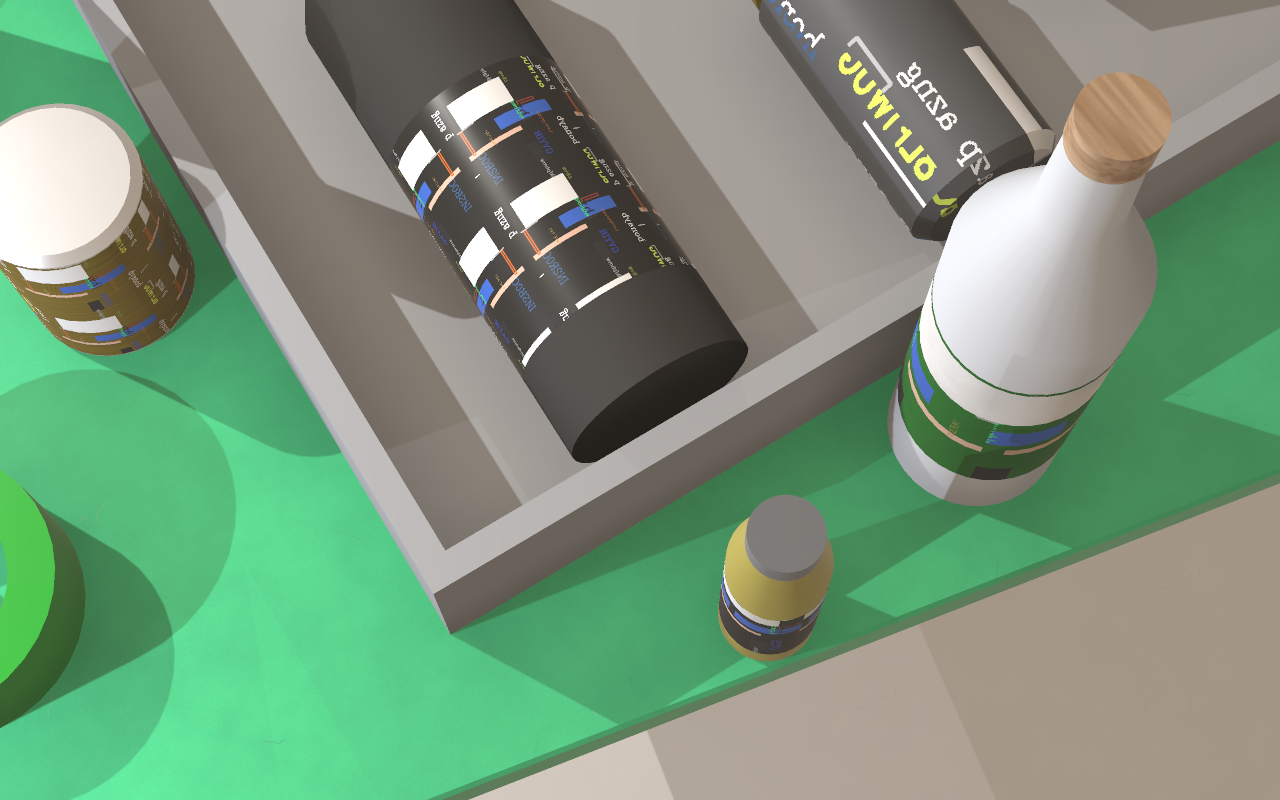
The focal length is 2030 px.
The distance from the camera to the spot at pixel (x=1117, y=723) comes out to 1.71 m.
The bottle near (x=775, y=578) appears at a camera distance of 0.76 m.
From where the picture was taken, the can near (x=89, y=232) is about 0.82 m away.
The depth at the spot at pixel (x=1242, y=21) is 0.97 m.
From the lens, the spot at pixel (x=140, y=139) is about 0.95 m away.
